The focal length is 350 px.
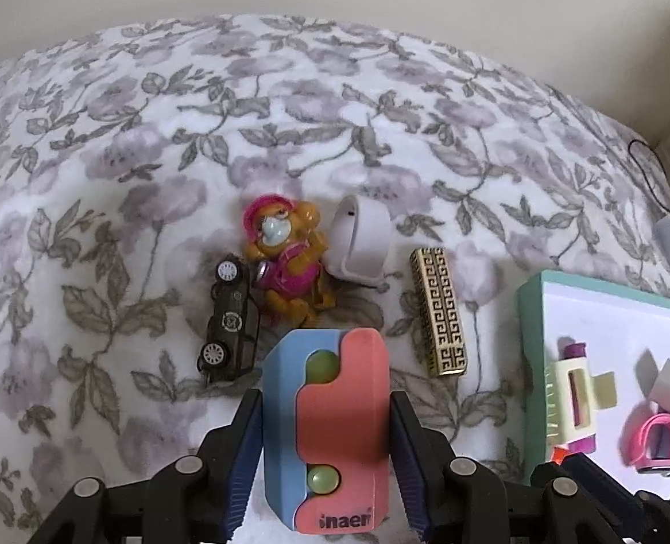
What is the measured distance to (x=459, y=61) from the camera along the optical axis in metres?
0.361

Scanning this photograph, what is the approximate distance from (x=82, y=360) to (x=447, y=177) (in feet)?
0.956

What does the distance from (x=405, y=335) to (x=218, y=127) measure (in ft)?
0.709

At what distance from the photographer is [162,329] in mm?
189

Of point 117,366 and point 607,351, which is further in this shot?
point 607,351

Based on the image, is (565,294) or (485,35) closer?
(565,294)

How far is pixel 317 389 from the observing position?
0.104 m

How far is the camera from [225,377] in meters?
0.158

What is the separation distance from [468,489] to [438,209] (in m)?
0.212

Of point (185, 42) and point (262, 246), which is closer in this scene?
point (262, 246)

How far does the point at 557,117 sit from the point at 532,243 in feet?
0.750

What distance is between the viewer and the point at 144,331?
0.614ft

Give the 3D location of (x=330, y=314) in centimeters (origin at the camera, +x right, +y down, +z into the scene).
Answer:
(-0.3, 2.5, 20.7)

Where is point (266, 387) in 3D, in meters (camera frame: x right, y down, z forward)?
(-0.022, 0.038, 0.109)

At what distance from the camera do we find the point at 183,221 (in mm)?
222

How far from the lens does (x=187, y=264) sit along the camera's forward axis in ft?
0.686

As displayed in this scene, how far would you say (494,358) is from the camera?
206 millimetres

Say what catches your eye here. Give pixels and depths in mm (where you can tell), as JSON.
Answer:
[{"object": "black toy car", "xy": [232, 327], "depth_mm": 167}, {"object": "white band", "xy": [363, 241]}, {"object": "gold patterned case", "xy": [441, 321], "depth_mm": 197}]
